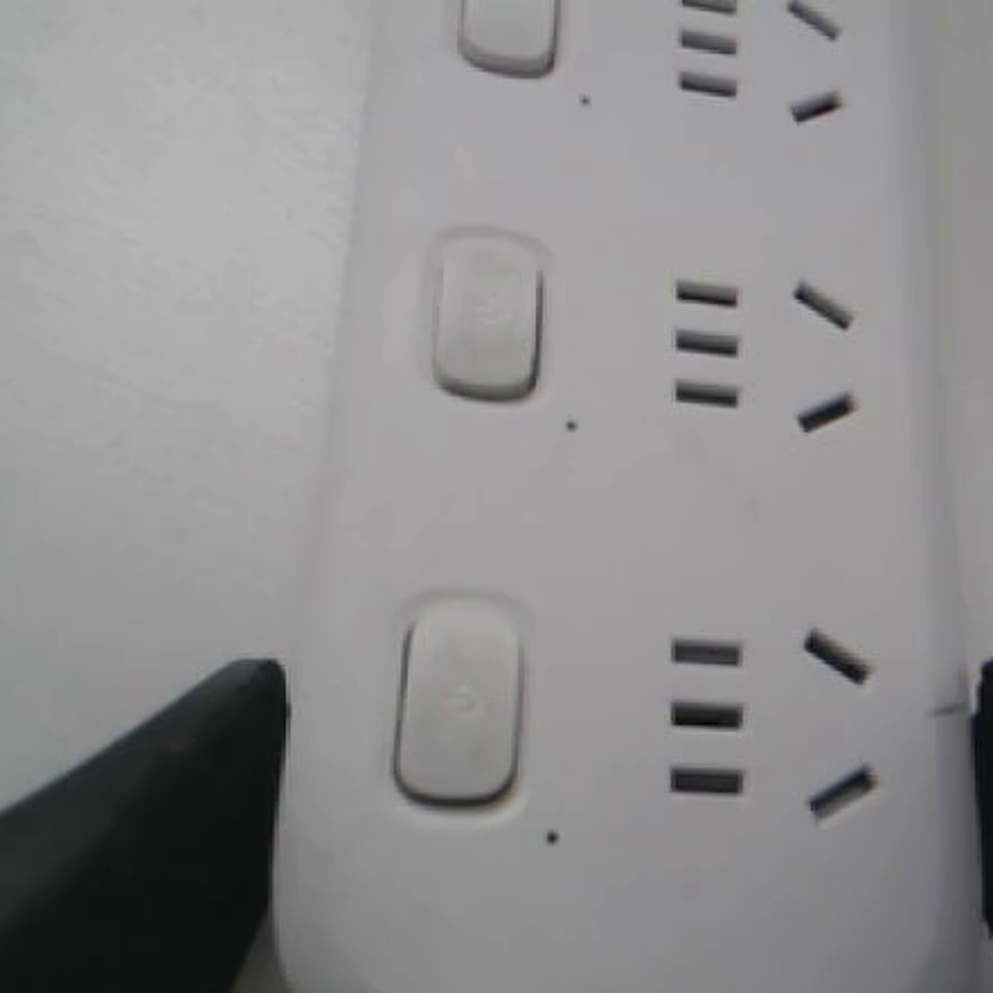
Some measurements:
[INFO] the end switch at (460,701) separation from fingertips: 0.024 metres
